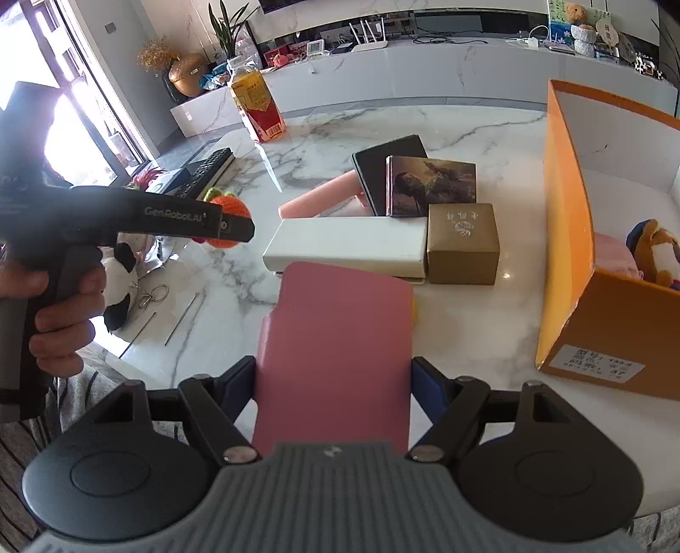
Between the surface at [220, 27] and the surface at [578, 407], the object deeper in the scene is the surface at [220, 27].
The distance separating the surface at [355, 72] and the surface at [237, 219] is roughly 168.6cm.
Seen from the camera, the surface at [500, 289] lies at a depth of 24.1cm.
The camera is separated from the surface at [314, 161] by 45.1cm.
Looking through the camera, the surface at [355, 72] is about 143.5cm away.
